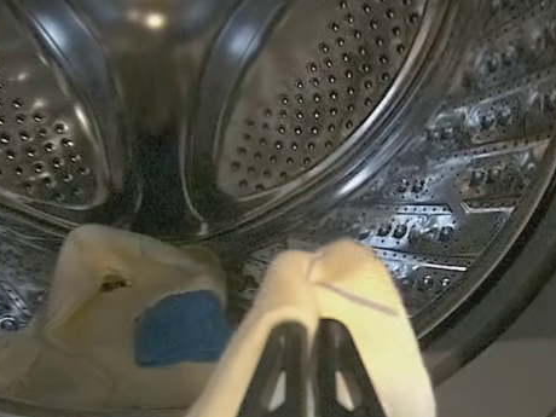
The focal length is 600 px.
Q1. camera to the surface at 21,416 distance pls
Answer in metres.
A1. 0.290 metres

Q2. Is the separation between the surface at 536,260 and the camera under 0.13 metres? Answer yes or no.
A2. no

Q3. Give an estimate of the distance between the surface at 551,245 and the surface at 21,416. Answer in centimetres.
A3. 26.5 centimetres

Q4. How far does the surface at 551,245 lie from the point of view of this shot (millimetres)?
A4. 257 millimetres

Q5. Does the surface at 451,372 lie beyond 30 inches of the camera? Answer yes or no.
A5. no

